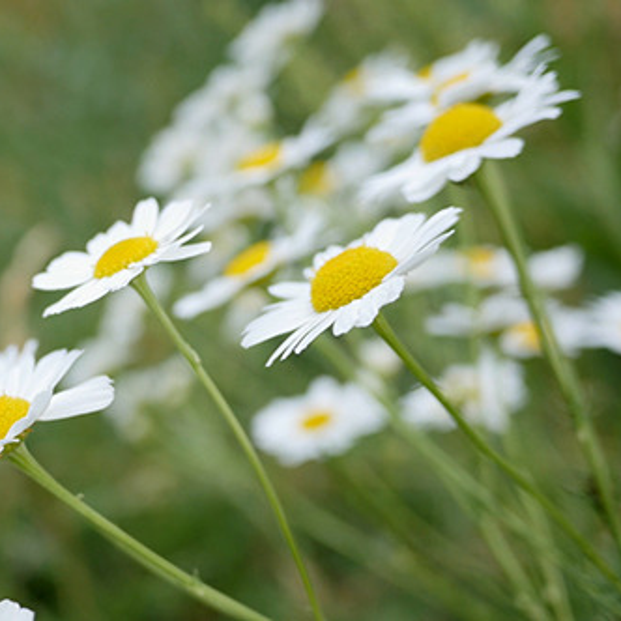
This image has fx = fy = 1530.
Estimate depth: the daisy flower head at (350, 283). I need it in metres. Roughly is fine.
0.22
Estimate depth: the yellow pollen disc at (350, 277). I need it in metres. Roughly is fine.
0.22
